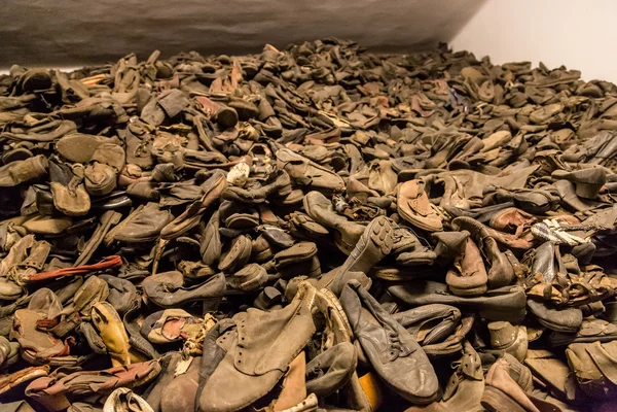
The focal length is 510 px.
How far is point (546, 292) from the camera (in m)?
0.97
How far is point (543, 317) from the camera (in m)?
0.97
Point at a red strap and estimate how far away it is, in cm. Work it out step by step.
Pixel: (78, 269)
Endpoints: (28, 279), (121, 260)
Size in the image = √((121 - 28)² + (279 - 260)²) = 95 px
True size ≈ 20.7 cm
Distance from the camera = focal length · true size / size in the image = 510 · 20.7 / 95 = 111.1 cm
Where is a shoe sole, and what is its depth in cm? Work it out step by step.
Pixel: (371, 240)
Endpoints: (343, 272), (389, 220)
Size in the image = √((389 - 343)² + (272 - 220)²) = 69 px
True size ≈ 13.1 cm
Distance from the camera = focal length · true size / size in the image = 510 · 13.1 / 69 = 96.8 cm
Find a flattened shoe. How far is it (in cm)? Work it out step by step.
Pixel: (390, 347)
Endpoints: (345, 286), (431, 401)
Size in the image = √((431 - 345)² + (401 - 286)²) = 144 px
True size ≈ 24.8 cm
Distance from the camera = focal length · true size / size in the image = 510 · 24.8 / 144 = 87.8 cm
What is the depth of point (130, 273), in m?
1.10
